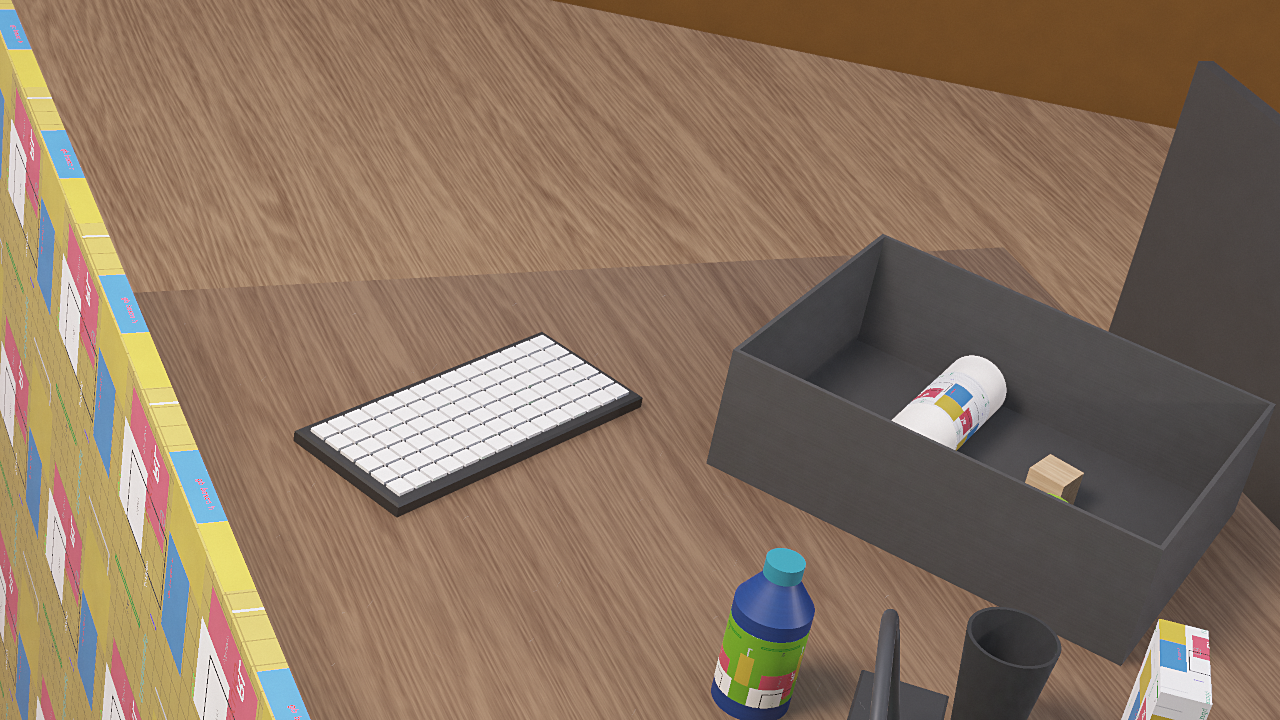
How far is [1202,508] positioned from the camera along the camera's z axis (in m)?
1.963

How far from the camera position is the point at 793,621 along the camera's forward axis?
174.0cm

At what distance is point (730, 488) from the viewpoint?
2.047 m

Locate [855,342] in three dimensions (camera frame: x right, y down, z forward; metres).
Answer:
(0.211, -0.017, 2.295)

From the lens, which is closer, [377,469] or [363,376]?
[377,469]

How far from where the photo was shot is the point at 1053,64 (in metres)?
4.785

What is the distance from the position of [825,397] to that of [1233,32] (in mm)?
3004

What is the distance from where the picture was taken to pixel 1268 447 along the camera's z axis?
2443 millimetres

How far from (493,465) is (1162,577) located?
0.564 metres

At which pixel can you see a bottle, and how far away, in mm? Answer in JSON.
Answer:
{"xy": [764, 640], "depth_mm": 1744}

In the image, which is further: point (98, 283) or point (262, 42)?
point (262, 42)

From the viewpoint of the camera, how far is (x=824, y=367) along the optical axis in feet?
7.361

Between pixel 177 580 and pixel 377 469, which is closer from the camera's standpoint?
pixel 177 580

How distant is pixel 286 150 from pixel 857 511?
2.259 m

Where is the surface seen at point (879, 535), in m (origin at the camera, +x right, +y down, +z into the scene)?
(0.205, 0.150, 2.005)

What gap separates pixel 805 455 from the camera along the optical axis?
2.014 metres

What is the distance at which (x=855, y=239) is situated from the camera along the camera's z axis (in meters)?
4.163

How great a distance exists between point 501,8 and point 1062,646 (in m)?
3.020
